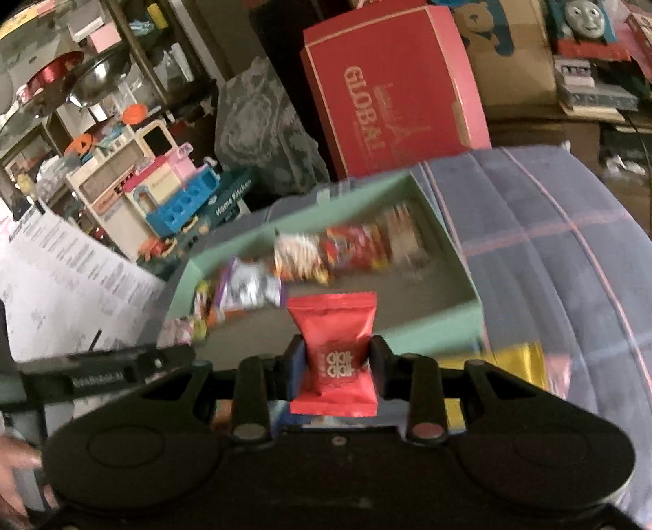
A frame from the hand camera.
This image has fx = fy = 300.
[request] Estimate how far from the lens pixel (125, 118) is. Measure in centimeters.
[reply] Its depth is about 84.1 cm.
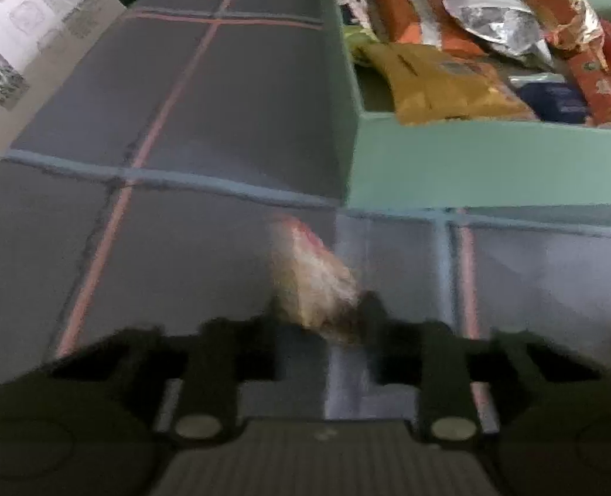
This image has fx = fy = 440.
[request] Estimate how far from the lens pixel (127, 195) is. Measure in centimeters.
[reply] Its depth is about 20.1 cm.
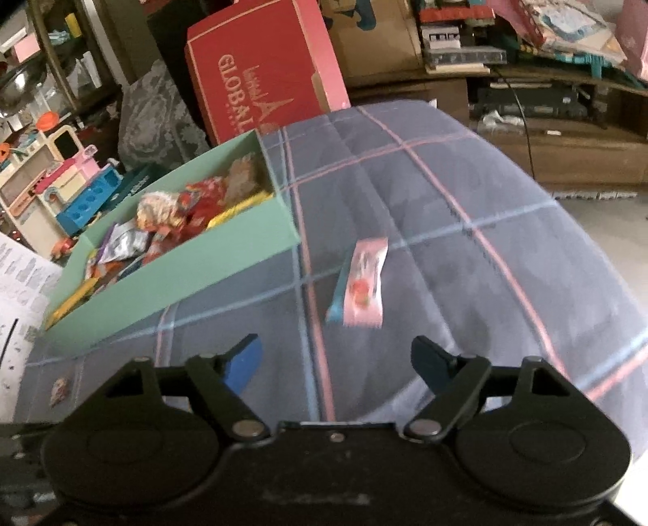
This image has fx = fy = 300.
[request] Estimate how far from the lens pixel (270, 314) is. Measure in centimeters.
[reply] Its depth is about 24.3 cm.
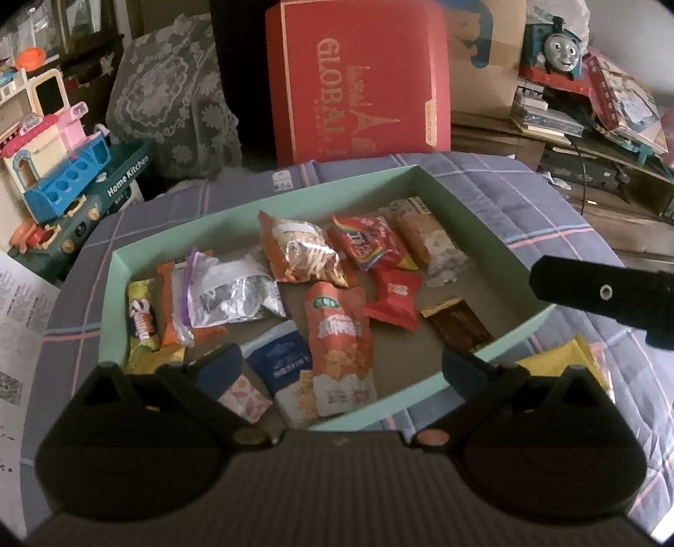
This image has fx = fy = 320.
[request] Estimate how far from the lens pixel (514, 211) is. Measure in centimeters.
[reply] Its depth is about 39.3 cm.
